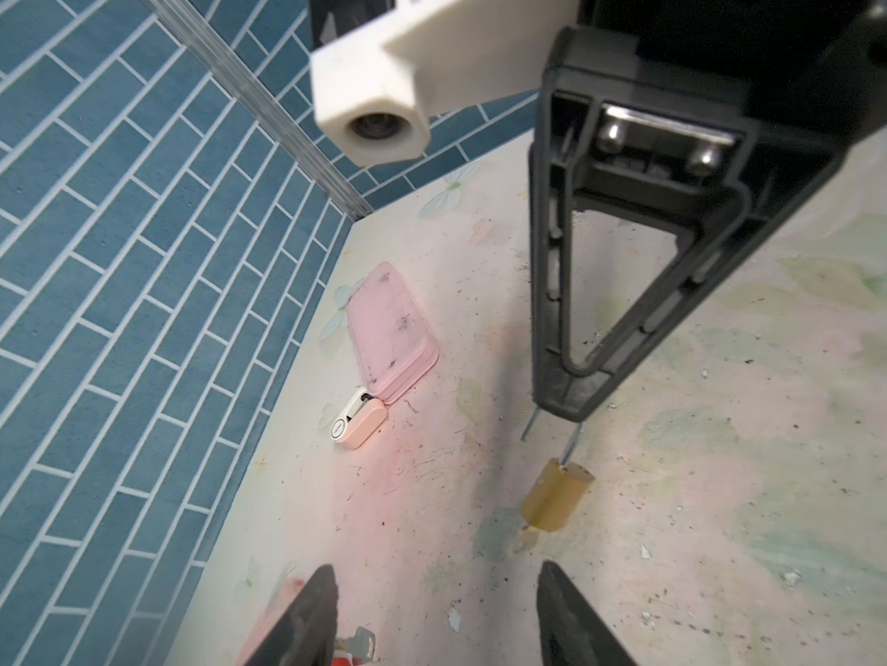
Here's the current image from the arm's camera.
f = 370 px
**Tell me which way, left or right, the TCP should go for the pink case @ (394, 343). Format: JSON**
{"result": "left"}

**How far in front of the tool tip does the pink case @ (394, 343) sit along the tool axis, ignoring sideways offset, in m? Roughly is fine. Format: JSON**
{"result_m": 0.32}

